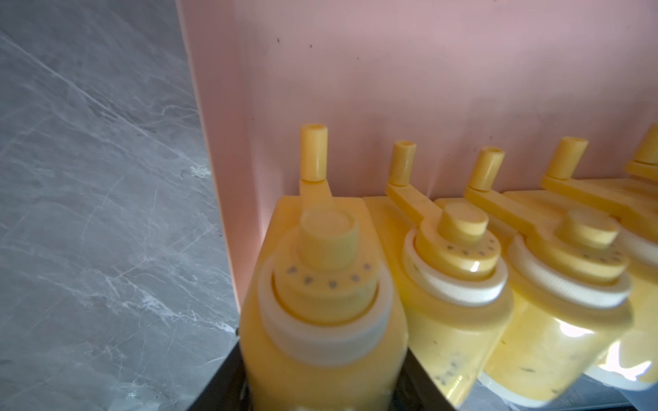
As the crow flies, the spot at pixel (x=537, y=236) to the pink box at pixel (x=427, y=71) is 8.6 cm.
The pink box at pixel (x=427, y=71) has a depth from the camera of 11.8 cm.
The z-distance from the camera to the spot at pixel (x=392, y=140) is 13.2 cm.
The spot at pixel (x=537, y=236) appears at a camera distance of 9.3 cm.
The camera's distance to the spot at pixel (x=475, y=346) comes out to 7.6 cm.
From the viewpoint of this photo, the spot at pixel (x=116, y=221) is 14.1 cm away.
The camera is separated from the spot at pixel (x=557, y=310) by 8.4 cm.
